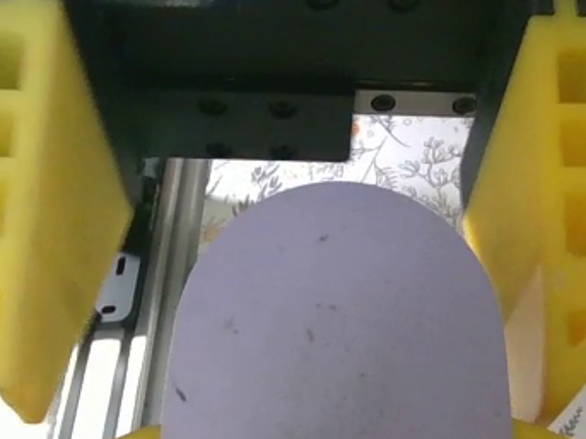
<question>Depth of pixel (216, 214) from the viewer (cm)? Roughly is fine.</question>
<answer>Roughly 50 cm.</answer>
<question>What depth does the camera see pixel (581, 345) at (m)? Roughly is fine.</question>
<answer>It's about 0.09 m away.</answer>
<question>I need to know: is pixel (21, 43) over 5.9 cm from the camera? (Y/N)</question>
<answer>Y</answer>
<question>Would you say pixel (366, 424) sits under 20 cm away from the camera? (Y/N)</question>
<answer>Y</answer>
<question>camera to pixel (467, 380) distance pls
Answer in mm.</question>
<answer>About 75 mm.</answer>
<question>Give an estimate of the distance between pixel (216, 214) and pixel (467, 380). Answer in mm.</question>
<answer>Just about 436 mm.</answer>
